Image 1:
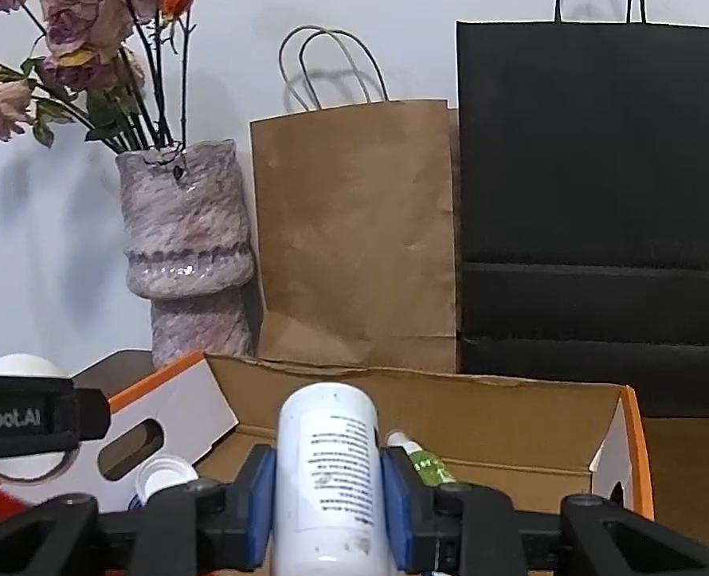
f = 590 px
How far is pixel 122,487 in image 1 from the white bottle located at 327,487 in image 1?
Around 28.9cm, point to point.
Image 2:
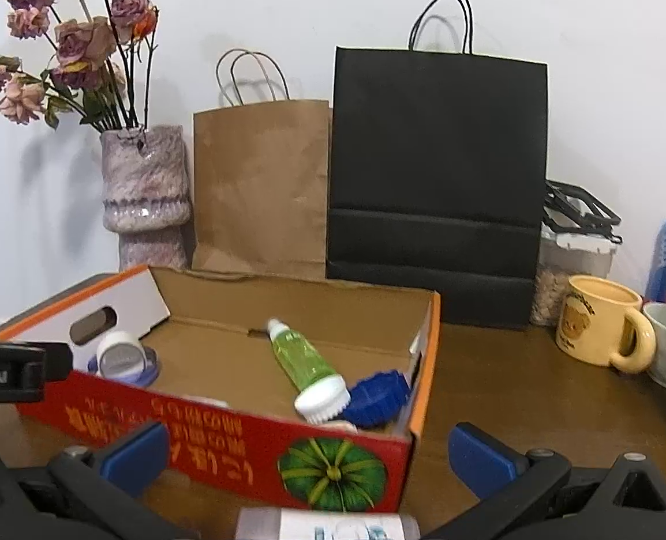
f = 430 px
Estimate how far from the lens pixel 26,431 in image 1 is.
Approximately 11.9cm.
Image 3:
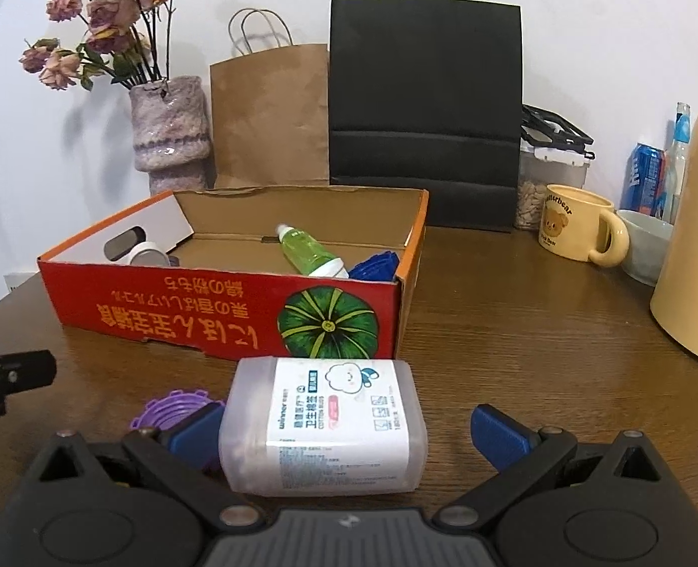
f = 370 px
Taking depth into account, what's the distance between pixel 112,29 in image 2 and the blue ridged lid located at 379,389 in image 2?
It comes to 50.6cm.
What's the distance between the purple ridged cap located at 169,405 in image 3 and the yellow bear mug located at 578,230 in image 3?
They're about 44.6cm apart.
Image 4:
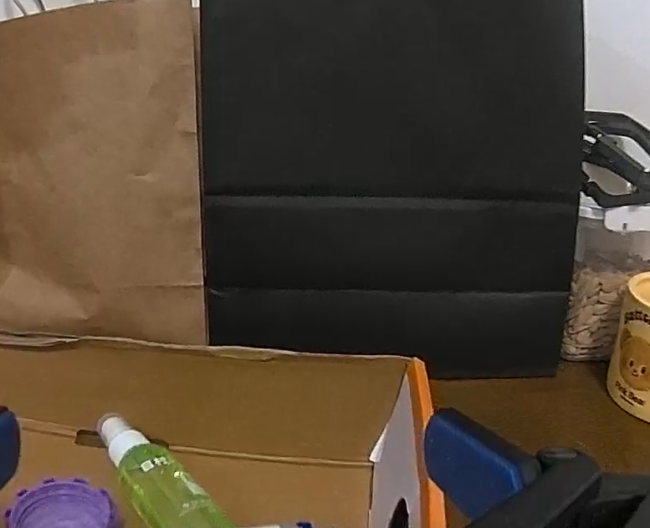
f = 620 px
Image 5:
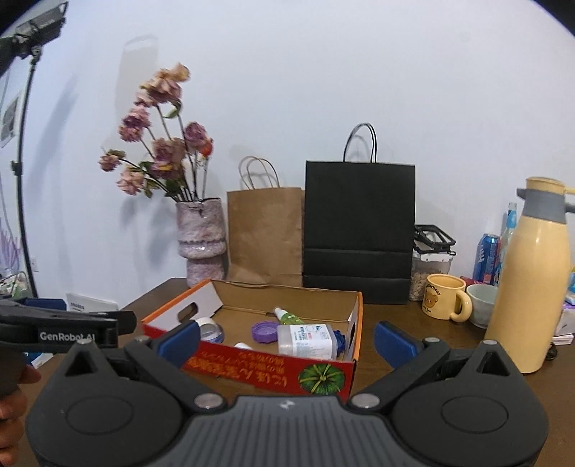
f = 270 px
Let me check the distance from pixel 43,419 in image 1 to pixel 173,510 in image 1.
Approximately 6.2cm.
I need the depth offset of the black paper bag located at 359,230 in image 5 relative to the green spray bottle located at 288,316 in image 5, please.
8.7cm more distance.
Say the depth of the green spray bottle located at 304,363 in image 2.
The depth is 34.3cm.
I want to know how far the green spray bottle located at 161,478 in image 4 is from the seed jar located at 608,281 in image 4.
I get 33.7cm.
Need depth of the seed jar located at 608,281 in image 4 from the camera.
Looks like 42.8cm.
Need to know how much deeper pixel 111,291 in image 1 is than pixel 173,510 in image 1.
I'd say 65.1cm.
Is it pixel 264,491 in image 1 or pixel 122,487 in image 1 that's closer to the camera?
Pixel 264,491 in image 1 is closer to the camera.
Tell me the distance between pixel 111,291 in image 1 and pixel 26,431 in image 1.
Around 66.1cm.
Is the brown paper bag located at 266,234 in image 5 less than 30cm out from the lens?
no
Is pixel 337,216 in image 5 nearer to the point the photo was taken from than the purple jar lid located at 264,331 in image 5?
no
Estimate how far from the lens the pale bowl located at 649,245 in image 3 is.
Estimated at 32.0cm.
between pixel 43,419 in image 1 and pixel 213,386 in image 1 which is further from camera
Pixel 213,386 in image 1, I'd say.
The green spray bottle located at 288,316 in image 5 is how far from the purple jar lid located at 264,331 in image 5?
Around 5.6cm.
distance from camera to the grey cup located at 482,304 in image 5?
Estimated at 42.9cm.
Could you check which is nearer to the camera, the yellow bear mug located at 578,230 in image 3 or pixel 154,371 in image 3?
Looks like pixel 154,371 in image 3.
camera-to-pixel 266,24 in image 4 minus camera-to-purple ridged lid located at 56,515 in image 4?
By about 12.0cm.
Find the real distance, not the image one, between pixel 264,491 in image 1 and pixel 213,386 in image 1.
About 36.5cm, straight-line.
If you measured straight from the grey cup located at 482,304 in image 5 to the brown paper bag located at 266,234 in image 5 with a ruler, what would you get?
It's about 52.7cm.
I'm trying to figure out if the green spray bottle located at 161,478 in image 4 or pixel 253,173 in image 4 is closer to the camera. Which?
It looks like the green spray bottle located at 161,478 in image 4 is nearer.
